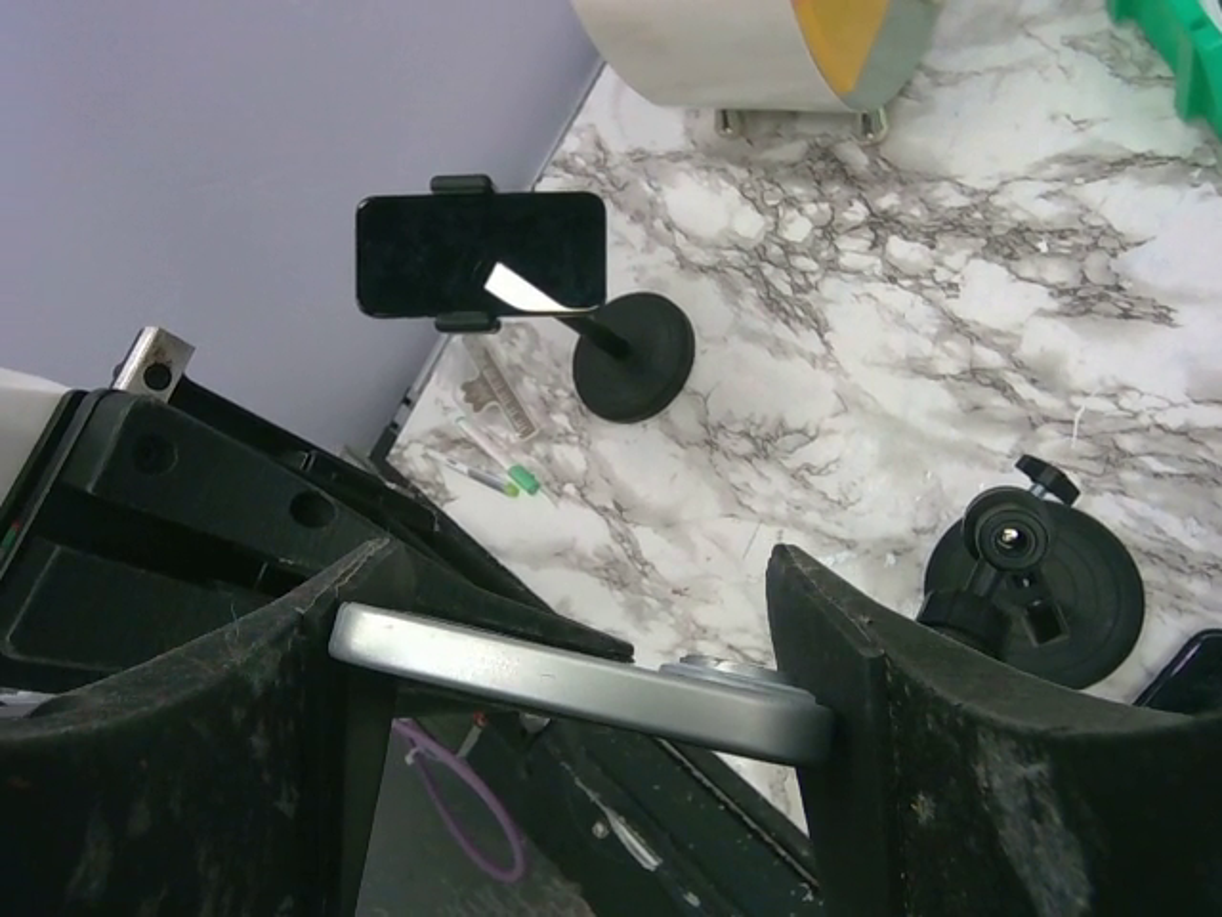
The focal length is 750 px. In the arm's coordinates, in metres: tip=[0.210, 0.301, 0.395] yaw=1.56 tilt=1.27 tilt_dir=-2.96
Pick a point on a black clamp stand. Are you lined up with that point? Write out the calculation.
Black clamp stand: pixel (1079, 591)
Spot straight below the gripper: (946, 671)
Gap right in the image ≈ 0.078 m
Gap up in the image ≈ 0.038 m
Image right, in the arm's axes = (cos(yaw), sin(yaw)) = (cos(1.56), sin(1.56)) = (0.011, 1.000)
Image up, in the arm's axes = (-sin(yaw), cos(yaw)) = (-1.000, 0.011)
Move = gap right × image right + gap up × image up = 0.078 × (0.011, 1.000) + 0.038 × (-1.000, 0.011) = (-0.037, 0.078) m
New position = tip + move = (0.210, 0.301) + (-0.037, 0.078) = (0.173, 0.379) m
Distance to move = √((-0.037)² + 0.078²) = 0.086 m
Lined up (within 0.02 m)? 0.086 ≥ 0.02, so no
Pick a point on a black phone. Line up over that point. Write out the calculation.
Black phone: pixel (430, 249)
Spot straight below the gripper: (946, 671)
Gap right in the image ≈ -0.201 m
Gap up in the image ≈ 0.231 m
Image right, in the arm's axes = (cos(yaw), sin(yaw)) = (cos(1.56), sin(1.56)) = (0.011, 1.000)
Image up, in the arm's axes = (-sin(yaw), cos(yaw)) = (-1.000, 0.011)
Move = gap right × image right + gap up × image up = -0.201 × (0.011, 1.000) + 0.231 × (-1.000, 0.011) = (-0.233, -0.198) m
New position = tip + move = (0.210, 0.301) + (-0.233, -0.198) = (-0.023, 0.103) m
Distance to move = √((-0.233)² + (-0.198)²) = 0.306 m
Already lined up (within 0.02 m)? 0.306 ≥ 0.02, so no
